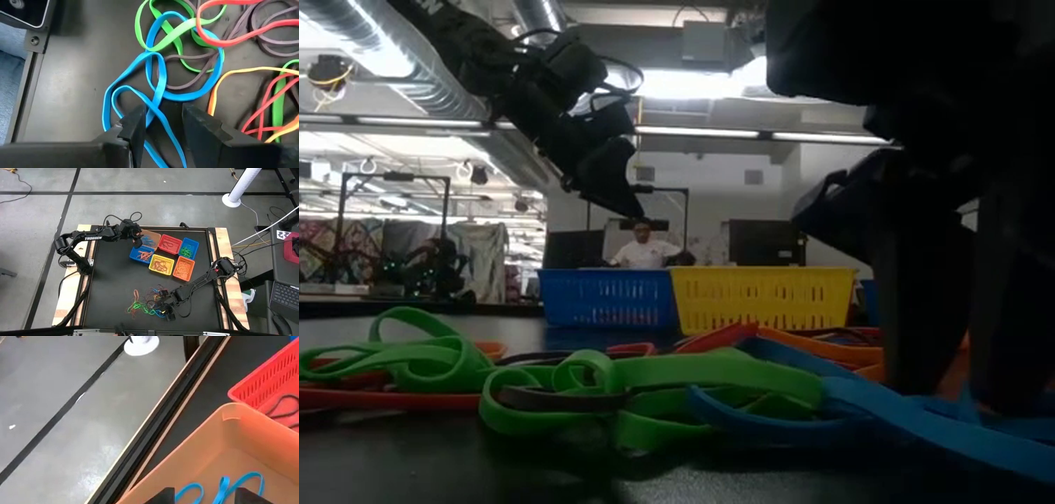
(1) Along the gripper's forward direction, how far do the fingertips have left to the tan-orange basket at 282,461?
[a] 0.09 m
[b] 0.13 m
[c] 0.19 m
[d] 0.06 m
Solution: [b] 0.13 m
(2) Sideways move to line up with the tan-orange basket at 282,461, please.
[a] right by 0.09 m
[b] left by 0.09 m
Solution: [a] right by 0.09 m
